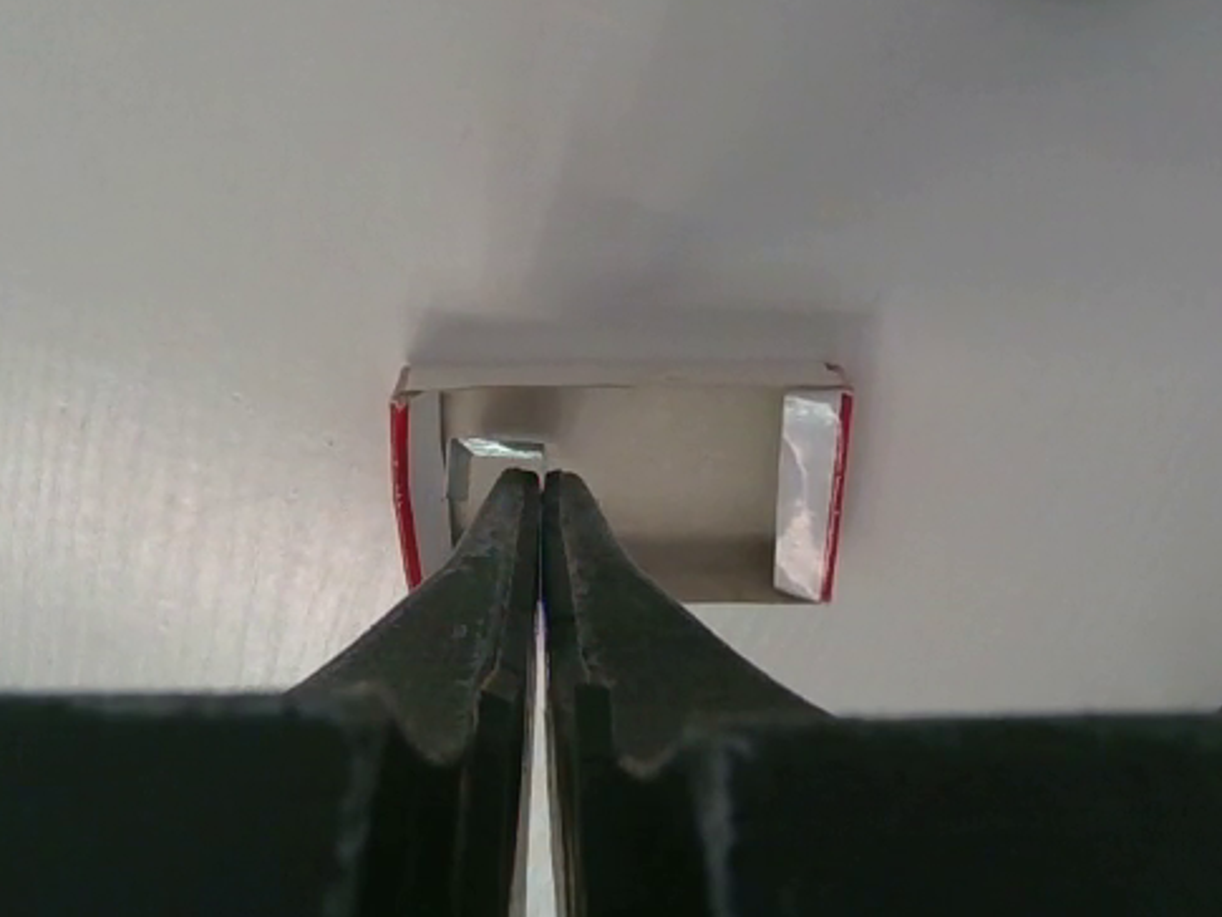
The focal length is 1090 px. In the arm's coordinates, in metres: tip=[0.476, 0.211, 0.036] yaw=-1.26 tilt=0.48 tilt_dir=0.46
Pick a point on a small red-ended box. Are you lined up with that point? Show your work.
Small red-ended box: pixel (701, 444)
Spot straight below the gripper: (548, 419)
Gap right in the picture ~ 0.024 m
Gap up in the picture ~ -0.004 m
Picture right, in the arm's axes = (cos(yaw), sin(yaw)) = (cos(-1.26), sin(-1.26)) = (0.306, -0.952)
Picture up, in the arm's axes = (-sin(yaw), cos(yaw)) = (0.952, 0.306)
Move = gap right * picture right + gap up * picture up = 0.024 * (0.306, -0.952) + (-0.004) * (0.952, 0.306) = (0.004, -0.024) m
New position = tip + move = (0.476, 0.211) + (0.004, -0.024) = (0.480, 0.187) m
Length of the move = sqrt(0.004**2 + (-0.024)**2) = 0.024 m
Lined up (within 0.02 m)? 0.024 >= 0.02, so no
